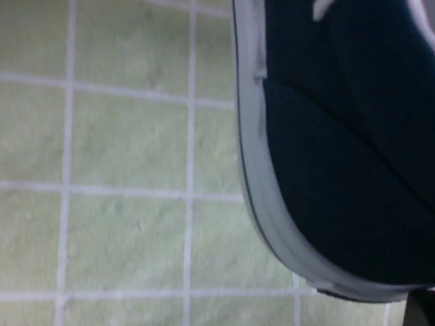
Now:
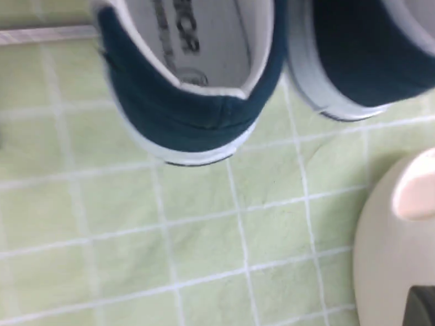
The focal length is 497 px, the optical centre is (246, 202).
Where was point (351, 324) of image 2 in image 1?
out of view
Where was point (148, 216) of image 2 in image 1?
[164, 274]
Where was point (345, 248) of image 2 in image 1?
out of view
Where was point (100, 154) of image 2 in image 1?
[116, 167]
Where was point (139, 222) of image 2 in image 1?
[149, 281]
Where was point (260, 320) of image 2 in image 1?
out of view
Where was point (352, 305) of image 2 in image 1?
out of view
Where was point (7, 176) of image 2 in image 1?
out of view
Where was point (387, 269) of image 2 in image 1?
out of view
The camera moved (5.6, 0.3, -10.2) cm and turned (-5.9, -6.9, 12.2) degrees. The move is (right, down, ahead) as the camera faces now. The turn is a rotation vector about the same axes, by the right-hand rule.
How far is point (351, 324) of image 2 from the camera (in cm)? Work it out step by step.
In image 1: out of view, so can't triangulate
Estimated depth: about 33.7 cm
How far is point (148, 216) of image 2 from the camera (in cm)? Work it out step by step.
In image 1: (164, 274)
Lens distortion: small
Corrected for the turn = (164, 274) rotated by (5.9, 6.9, -12.2) degrees = (236, 231)
Shift in x = 236 - 148 = 88 px
Pixels from centre = 236 - 246 = -10 px
Depth = (focal length * move right - pixels from centre * move ahead) / shift = (497 * 5.6 - (-10) * (-10.2)) / 88 = (2783.2 - 102) / 88 = 2681.2 / 88 = 30.5 cm
